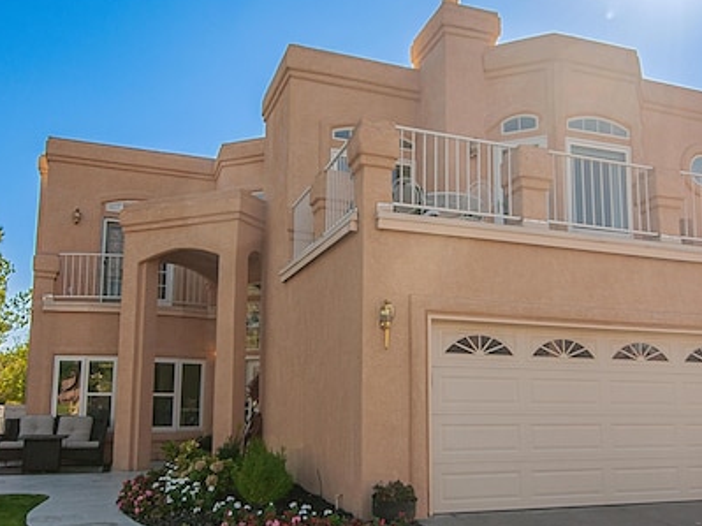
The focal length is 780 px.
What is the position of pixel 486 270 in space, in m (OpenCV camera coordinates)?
(1.60, 0.08, 9.10)

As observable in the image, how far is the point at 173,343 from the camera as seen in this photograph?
1744 centimetres

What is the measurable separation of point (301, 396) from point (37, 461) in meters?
6.38

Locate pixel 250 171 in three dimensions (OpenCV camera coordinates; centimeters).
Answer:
(-234, -216, 1875)

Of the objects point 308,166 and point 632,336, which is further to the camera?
point 308,166

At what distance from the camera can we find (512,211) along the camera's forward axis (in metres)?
9.76

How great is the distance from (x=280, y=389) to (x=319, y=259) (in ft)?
11.0

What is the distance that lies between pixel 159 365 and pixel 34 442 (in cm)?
308

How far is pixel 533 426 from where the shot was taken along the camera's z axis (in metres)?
9.16

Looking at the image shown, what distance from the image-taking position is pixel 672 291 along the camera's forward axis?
393 inches

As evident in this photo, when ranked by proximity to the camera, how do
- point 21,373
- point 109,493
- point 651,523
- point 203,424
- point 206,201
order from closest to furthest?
point 651,523 → point 109,493 → point 206,201 → point 203,424 → point 21,373

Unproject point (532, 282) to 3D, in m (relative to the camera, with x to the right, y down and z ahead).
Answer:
(2.20, 0.23, 9.30)

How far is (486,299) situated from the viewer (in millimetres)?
9009

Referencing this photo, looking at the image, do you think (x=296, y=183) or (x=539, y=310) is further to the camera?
(x=296, y=183)

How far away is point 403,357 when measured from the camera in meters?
8.59

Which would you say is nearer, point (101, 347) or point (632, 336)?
point (632, 336)

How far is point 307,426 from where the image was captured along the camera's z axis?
1100 cm

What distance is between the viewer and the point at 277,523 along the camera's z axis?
7.93 metres

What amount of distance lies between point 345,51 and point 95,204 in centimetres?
860

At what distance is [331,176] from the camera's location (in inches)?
428

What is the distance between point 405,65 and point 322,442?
778 centimetres

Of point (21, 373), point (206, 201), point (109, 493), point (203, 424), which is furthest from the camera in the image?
point (21, 373)

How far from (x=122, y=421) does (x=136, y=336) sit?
63.2 inches
